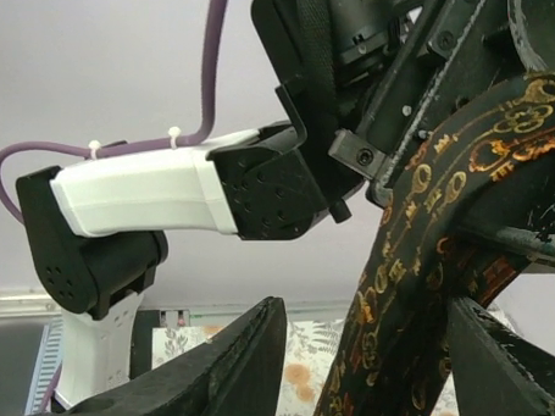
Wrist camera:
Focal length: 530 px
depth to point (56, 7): 28 inches
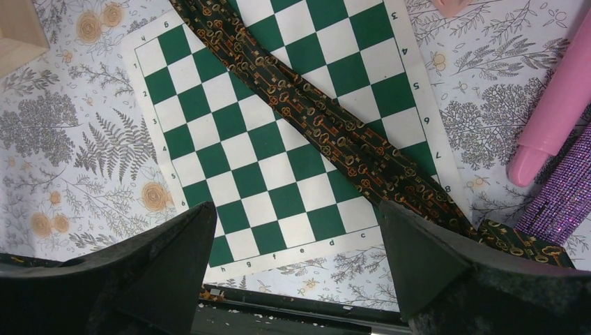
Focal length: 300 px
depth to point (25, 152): 18 inches
